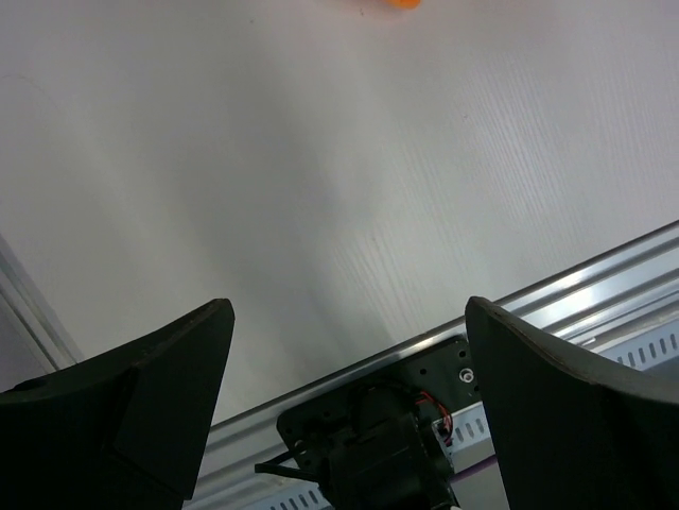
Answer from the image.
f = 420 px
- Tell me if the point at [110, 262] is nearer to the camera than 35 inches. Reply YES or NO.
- YES.
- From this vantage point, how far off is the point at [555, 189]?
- 14.3 inches.
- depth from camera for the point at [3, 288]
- 14.1 inches.
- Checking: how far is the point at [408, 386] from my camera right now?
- 15.6 inches.
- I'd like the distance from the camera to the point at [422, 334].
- 15.3 inches.
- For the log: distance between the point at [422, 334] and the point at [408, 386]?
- 2.1 inches.
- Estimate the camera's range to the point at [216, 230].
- 14.0 inches.
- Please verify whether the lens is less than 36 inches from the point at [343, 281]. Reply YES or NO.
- YES.
